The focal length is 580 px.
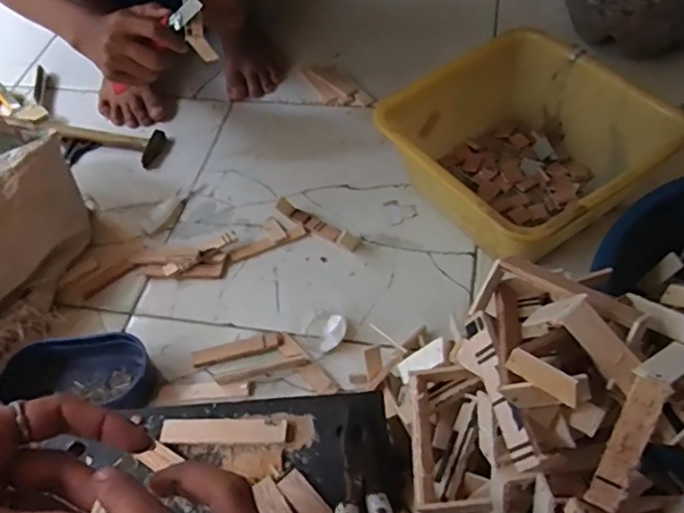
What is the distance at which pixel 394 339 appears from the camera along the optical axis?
0.632m

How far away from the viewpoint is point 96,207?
0.818 metres

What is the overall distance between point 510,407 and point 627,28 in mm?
652

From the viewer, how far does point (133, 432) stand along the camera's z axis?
0.298 m

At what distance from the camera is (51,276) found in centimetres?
72.0

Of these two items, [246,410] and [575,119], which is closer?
[246,410]

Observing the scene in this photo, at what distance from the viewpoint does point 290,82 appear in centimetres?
90.8

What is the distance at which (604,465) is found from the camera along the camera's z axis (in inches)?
14.05

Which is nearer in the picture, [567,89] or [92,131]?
[567,89]

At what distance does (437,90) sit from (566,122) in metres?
0.178

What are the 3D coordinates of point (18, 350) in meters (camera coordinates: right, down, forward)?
(-0.355, 0.103, 0.639)

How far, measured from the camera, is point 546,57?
0.715 m

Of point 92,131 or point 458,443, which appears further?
point 92,131

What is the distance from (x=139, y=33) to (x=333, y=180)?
29.6 cm

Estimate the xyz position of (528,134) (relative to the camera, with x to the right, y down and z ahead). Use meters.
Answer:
(0.251, -0.164, 0.768)

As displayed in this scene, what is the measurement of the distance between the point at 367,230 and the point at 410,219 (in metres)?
0.056

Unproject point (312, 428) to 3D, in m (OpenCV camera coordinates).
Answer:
(-0.023, 0.135, 0.452)

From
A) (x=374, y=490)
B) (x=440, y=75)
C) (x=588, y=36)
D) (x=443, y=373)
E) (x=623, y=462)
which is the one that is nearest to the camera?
(x=623, y=462)

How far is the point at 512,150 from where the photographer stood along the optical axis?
2.479 ft

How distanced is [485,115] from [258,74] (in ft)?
1.194

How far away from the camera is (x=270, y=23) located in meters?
0.958

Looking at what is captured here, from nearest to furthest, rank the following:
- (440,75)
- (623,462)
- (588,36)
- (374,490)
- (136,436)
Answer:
(136,436) < (623,462) < (374,490) < (440,75) < (588,36)

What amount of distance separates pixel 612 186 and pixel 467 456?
0.315 meters
